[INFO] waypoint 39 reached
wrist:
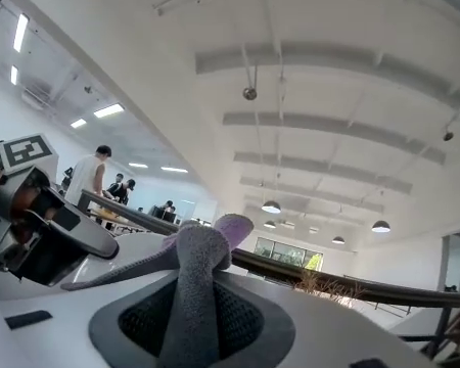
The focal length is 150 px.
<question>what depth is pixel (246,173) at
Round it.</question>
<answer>20 ft from the camera.</answer>
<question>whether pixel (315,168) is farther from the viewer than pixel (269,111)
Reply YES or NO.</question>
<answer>YES</answer>
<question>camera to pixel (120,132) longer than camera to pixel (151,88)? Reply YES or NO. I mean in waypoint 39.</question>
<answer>YES</answer>
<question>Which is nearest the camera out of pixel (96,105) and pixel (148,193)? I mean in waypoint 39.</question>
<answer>Pixel (96,105) is nearer.</answer>
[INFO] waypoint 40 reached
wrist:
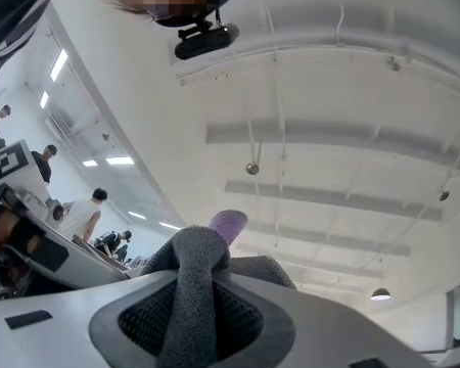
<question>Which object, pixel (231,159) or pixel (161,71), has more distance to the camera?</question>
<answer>My answer is pixel (231,159).</answer>
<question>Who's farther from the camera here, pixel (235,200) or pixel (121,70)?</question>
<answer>Pixel (235,200) is further away.</answer>
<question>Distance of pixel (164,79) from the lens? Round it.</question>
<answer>Pixel (164,79) sits about 6 ft away.</answer>
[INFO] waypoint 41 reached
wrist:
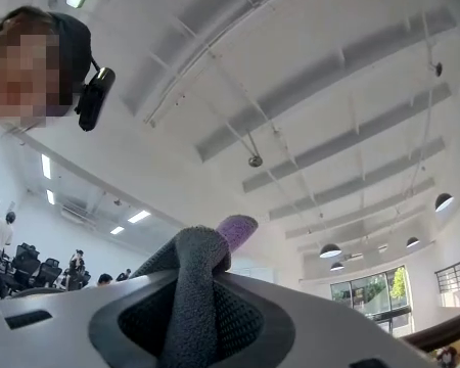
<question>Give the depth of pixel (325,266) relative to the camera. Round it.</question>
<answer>19 ft from the camera.</answer>
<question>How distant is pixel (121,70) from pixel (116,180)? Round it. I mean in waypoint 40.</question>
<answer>21 ft</answer>
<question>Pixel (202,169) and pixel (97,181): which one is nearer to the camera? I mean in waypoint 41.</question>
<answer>The closer one is pixel (97,181).</answer>
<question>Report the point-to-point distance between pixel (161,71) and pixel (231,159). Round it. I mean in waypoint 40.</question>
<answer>~7 ft</answer>
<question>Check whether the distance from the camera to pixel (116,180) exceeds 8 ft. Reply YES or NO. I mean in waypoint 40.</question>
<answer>YES</answer>
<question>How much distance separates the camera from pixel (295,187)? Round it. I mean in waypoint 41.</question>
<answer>Approximately 13 ft.</answer>
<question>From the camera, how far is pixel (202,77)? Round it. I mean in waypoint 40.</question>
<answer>7 ft, roughly.</answer>
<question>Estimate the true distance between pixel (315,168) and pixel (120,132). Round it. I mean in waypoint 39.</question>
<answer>Roughly 24 ft.</answer>
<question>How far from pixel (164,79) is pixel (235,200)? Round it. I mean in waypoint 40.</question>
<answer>Close to 11 ft.</answer>
